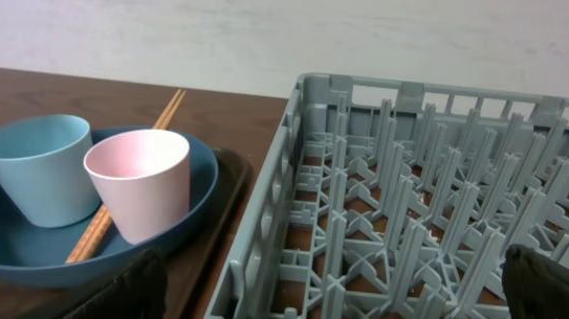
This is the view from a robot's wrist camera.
Question: From the camera's perspective, if the gripper moves sideways to knock the light blue cup seen at (x=42, y=143) aside, is the gripper side farthest from the light blue cup seen at (x=42, y=143) its left or right?
Answer: right

Question: On the horizontal interval spanning the centers of the pink cup seen at (x=137, y=165) and the light blue cup seen at (x=42, y=143), which end, right or left, is the pink cup seen at (x=137, y=165) at?
Answer: right

Question: If the right half of the photo were blacked out, could you still see the part of the large round blue plate seen at (x=33, y=248)?
Answer: yes

